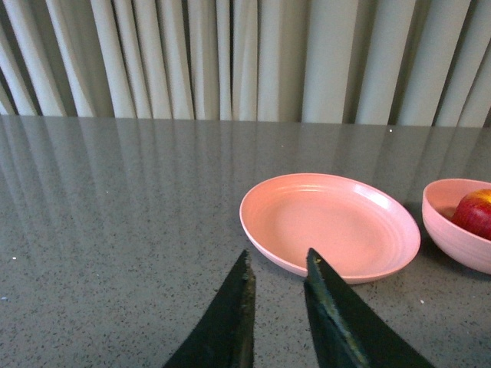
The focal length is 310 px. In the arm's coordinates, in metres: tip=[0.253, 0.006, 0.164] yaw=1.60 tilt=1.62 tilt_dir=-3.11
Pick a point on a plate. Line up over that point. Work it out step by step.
Plate: pixel (331, 224)
Going straight down, the gripper lands: below the picture
Error right in the picture: about 0.100 m
Error up in the picture: about 0.224 m
Picture right, in the arm's axes = (cos(yaw), sin(yaw)) = (cos(1.60), sin(1.60)) = (-0.029, 1.000)
Picture up, in the arm's axes = (-sin(yaw), cos(yaw)) = (-1.000, -0.029)
Move = error right * picture right + error up * picture up = 0.100 * (-0.029, 1.000) + 0.224 * (-1.000, -0.029) = (-0.227, 0.094) m
New position = tip + move = (0.253, 0.006) + (-0.227, 0.094) = (0.026, 0.100) m
Length of the move = sqrt((-0.227)^2 + 0.094^2) = 0.246 m
Lined up already (within 0.02 m)? 0.246 >= 0.02, so no
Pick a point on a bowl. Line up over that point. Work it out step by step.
Bowl: pixel (453, 234)
Going straight down, the gripper lands: below the picture
Error right in the picture: about 0.188 m
Error up in the picture: about 0.149 m
Picture right, in the arm's axes = (cos(yaw), sin(yaw)) = (cos(1.60), sin(1.60)) = (-0.029, 1.000)
Picture up, in the arm's axes = (-sin(yaw), cos(yaw)) = (-1.000, -0.029)
Move = error right * picture right + error up * picture up = 0.188 * (-0.029, 1.000) + 0.149 * (-1.000, -0.029) = (-0.154, 0.184) m
New position = tip + move = (0.253, 0.006) + (-0.154, 0.184) = (0.099, 0.190) m
Length of the move = sqrt((-0.154)^2 + 0.184^2) = 0.240 m
Lined up already (within 0.02 m)? 0.240 >= 0.02, so no
